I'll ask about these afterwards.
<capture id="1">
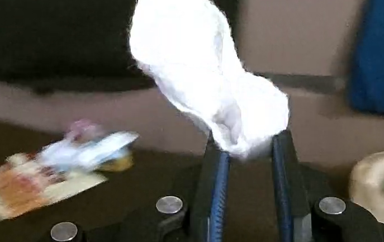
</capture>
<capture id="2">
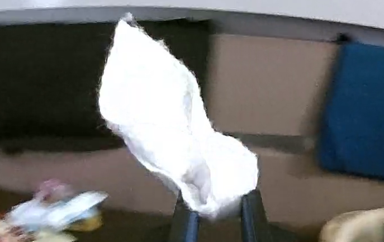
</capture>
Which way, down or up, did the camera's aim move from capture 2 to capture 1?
Down
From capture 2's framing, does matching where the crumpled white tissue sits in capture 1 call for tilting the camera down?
Yes
